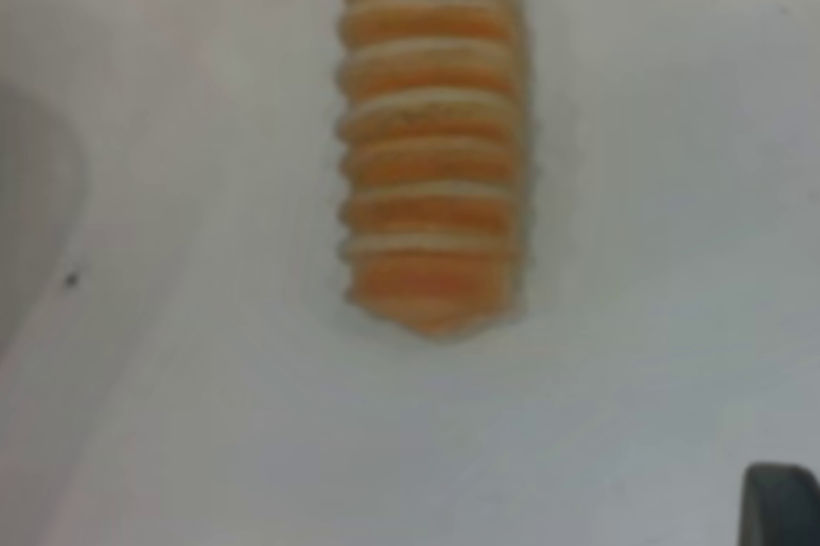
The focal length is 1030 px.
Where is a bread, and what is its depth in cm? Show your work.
Position in the image: (432, 72)
Edges: (340, 122), (523, 122)
Size in the image = 523 − 340 = 183 px
True size ≈ 6.0 cm
Depth = focal length × true size / size in the image = 1030 × 6.0 / 183 = 33.8 cm
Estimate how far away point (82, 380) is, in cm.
37.9
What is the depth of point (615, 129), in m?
0.353
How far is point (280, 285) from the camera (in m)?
0.369
